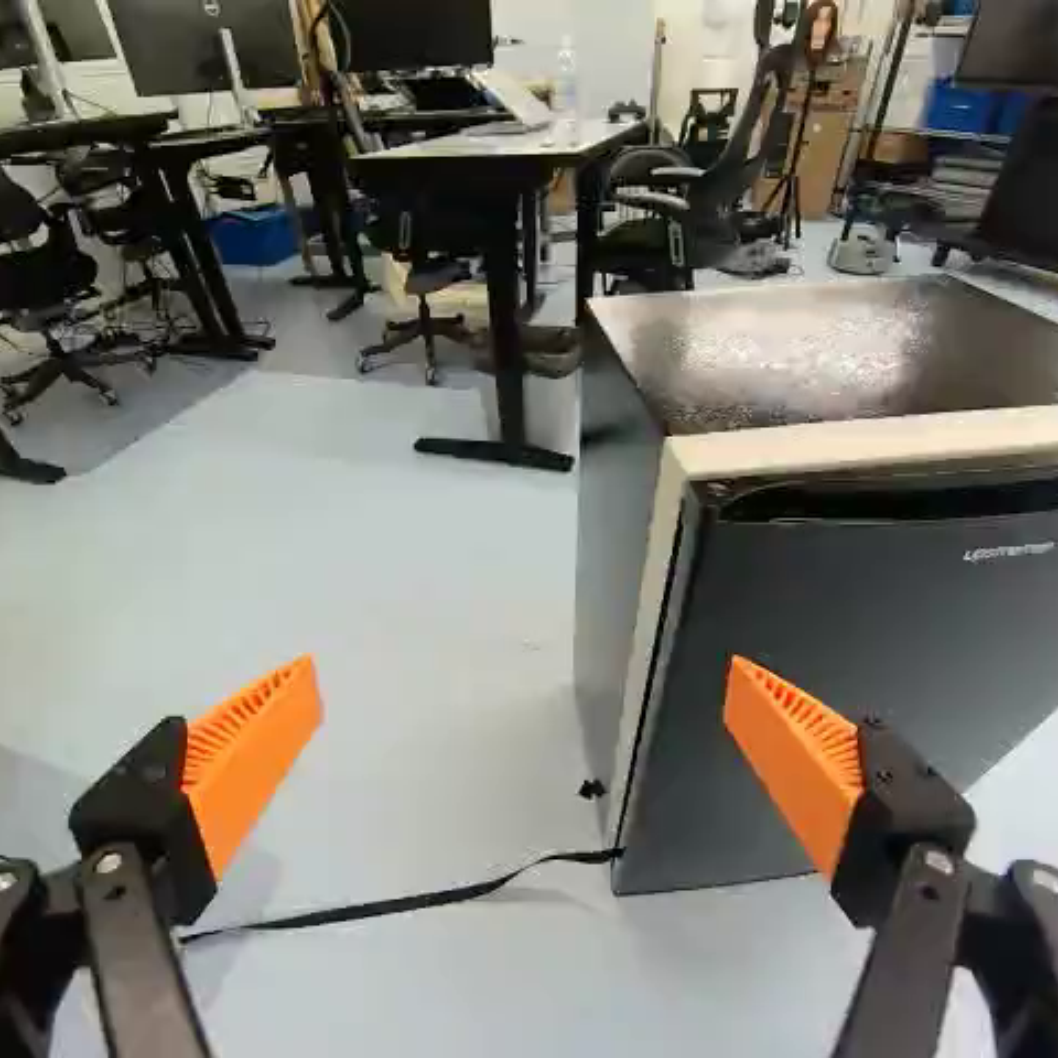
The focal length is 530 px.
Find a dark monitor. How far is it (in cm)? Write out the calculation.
Position in the image: (380, 34)
Endpoints: (333, 36), (492, 36)
Size in the image = 492 - 333 = 159 px
Actual size ≈ 56.0 cm
Distance = focal length × actual size / size in the image = 530 × 56.0 / 159 = 186.7 cm
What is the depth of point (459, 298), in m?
2.644
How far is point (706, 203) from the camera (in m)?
1.469
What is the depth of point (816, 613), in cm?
40.6
